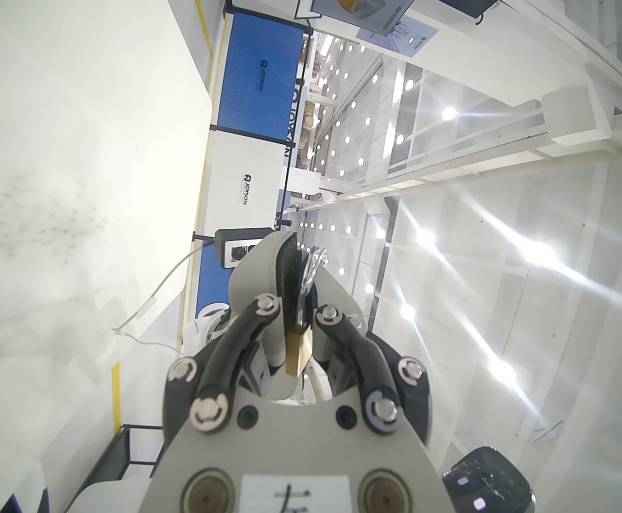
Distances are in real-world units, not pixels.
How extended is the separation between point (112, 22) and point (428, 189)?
5.21 m

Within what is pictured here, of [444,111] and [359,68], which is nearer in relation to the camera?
[444,111]

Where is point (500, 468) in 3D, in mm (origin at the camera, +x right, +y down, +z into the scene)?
(421, 450, 440)

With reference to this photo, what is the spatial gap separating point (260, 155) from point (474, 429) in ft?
17.84

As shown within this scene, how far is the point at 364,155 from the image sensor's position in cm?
594.4

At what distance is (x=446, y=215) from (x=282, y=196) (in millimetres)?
3081

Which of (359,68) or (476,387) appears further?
(359,68)

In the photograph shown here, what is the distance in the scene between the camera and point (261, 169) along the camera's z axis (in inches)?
122.64

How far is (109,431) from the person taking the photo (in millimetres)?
1704

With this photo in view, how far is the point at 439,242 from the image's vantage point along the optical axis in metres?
4.32

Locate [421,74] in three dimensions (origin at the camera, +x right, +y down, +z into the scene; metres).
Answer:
(2.353, -3.641, 4.412)

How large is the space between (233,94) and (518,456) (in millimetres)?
6578

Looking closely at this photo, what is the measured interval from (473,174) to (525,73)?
162.4 cm

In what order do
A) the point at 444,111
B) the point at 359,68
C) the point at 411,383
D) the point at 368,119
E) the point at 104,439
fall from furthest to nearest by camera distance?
the point at 368,119
the point at 359,68
the point at 444,111
the point at 104,439
the point at 411,383

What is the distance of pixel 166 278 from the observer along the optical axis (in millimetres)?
549

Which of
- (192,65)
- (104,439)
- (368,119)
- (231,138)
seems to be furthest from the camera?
(368,119)

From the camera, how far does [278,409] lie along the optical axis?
2.41 inches

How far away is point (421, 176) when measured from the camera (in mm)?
4245

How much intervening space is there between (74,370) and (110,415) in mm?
2173

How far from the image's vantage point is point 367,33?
102.20 inches

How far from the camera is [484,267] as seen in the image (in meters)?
3.75

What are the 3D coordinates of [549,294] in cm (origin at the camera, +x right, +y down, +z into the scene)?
(360.8, 54.3, 315.4)

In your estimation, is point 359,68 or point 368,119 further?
point 368,119
